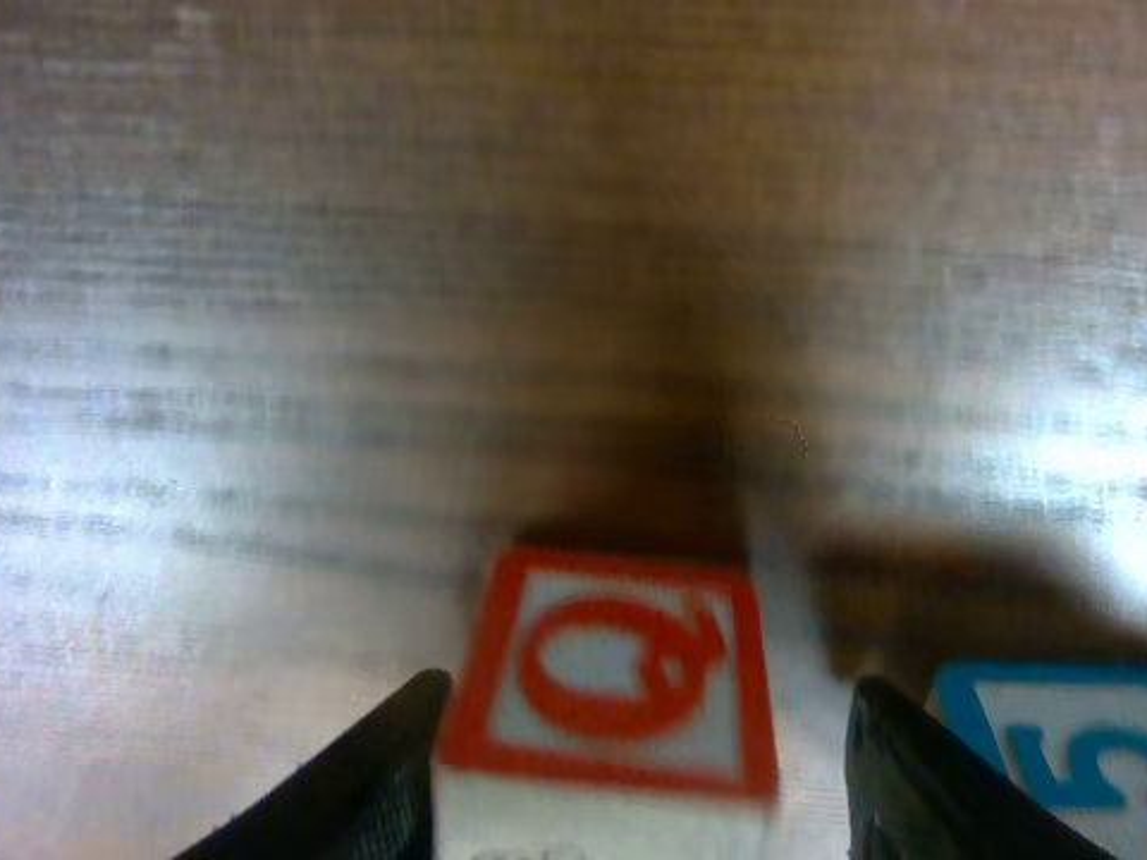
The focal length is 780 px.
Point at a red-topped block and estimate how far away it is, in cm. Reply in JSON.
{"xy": [603, 748], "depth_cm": 7.0}
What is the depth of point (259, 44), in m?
0.065
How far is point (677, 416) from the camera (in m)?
0.081
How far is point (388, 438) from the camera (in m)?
0.084
